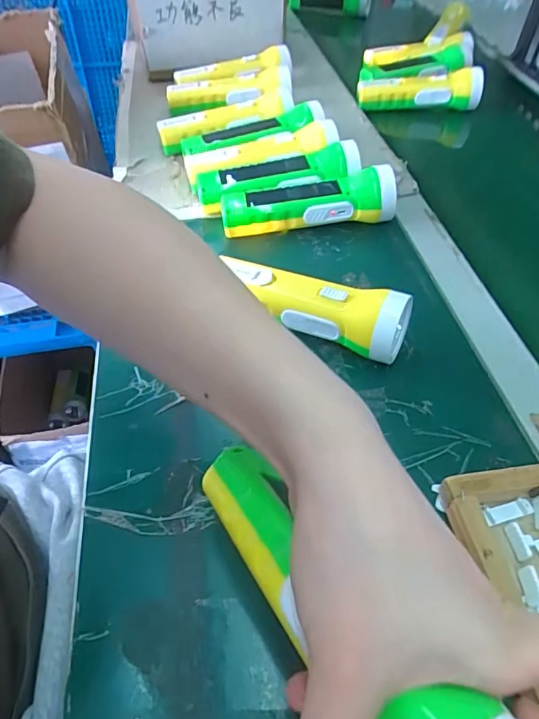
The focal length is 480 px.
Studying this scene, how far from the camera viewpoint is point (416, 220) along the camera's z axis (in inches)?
19.38

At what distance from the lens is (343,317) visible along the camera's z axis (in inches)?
13.80

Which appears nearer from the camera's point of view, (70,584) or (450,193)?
(70,584)

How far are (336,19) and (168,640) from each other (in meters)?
1.158

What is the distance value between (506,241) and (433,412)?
51.6 cm

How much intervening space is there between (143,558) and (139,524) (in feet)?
0.066

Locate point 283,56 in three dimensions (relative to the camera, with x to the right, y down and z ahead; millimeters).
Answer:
(19, -419, 663)

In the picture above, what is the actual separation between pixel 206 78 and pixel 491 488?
2.041 feet

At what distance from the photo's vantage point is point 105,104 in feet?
4.658

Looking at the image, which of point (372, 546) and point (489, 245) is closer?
point (372, 546)

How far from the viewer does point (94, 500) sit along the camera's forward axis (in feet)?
0.990

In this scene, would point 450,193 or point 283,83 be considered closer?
point 283,83

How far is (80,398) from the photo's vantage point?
1.107 metres

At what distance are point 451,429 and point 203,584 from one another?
0.190 meters

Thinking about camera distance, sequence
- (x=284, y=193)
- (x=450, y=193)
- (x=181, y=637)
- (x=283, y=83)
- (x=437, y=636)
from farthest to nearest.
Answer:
(x=450, y=193), (x=283, y=83), (x=284, y=193), (x=181, y=637), (x=437, y=636)

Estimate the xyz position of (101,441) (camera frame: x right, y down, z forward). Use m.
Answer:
(-0.115, 0.056, 0.326)

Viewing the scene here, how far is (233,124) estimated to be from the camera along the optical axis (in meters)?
0.563

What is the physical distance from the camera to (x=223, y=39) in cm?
74.3

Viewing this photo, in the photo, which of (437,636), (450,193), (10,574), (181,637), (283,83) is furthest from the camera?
(450,193)

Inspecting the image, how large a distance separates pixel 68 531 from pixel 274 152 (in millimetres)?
412

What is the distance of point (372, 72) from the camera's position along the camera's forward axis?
0.711m

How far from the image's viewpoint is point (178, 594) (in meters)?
0.266

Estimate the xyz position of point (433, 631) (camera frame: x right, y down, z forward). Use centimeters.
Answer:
(5.0, 8.2, 14.5)
